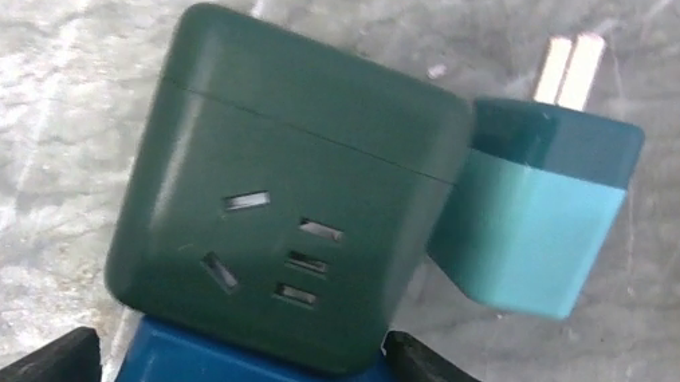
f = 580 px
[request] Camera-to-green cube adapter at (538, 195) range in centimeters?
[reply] 11.9
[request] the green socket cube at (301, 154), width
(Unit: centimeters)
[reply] 5.4
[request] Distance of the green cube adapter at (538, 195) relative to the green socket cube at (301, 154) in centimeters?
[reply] 5.4
